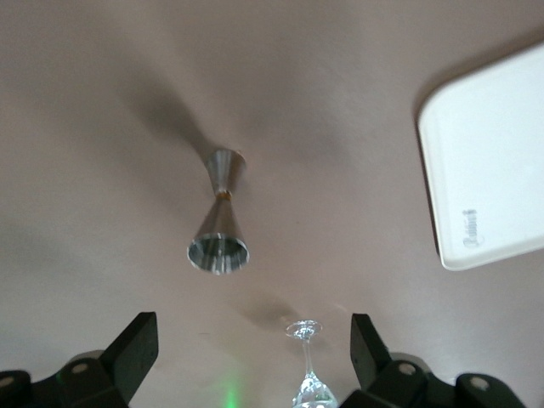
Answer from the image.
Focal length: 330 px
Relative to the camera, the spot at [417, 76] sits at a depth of 282 mm.
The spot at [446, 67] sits 279 mm from the camera.
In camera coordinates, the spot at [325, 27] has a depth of 250 mm.
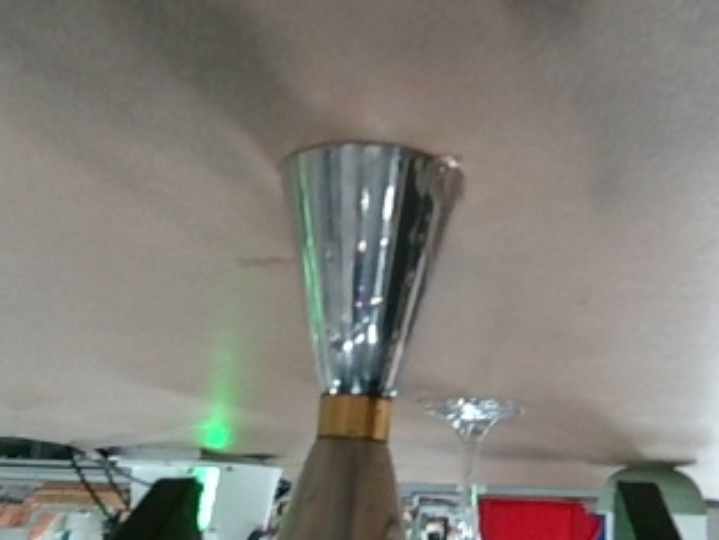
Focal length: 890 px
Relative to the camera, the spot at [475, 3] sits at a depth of 125 mm.
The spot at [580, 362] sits 402 mm from the camera.
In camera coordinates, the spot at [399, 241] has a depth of 183 mm.
